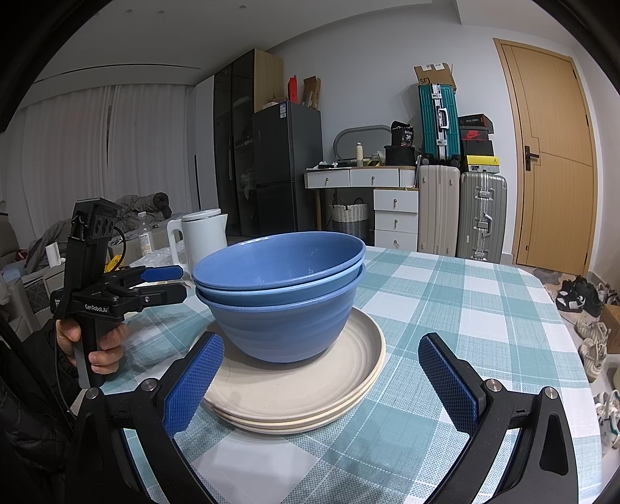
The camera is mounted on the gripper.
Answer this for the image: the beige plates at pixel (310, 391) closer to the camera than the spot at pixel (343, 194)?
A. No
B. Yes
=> B.
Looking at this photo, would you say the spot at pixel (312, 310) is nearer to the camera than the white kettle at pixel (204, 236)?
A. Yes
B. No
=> A.
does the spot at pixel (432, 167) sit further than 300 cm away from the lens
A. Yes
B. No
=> B.
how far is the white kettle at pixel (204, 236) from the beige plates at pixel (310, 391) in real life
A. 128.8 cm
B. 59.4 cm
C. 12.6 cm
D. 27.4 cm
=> B.
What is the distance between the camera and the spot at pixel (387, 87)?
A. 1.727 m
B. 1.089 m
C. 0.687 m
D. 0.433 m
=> A.
